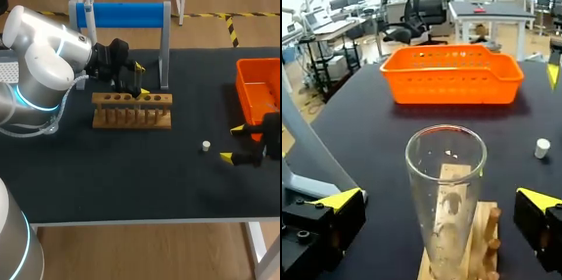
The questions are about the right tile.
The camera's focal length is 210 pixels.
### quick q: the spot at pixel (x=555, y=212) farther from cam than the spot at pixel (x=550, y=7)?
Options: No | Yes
No

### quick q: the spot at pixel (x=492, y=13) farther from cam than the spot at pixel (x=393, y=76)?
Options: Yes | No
Yes

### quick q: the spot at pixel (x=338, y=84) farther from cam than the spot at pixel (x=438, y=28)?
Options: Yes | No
No

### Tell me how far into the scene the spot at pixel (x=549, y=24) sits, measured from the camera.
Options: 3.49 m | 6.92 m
3.49 m

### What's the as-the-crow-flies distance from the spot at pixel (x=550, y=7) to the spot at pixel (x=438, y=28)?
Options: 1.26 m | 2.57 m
2.57 m

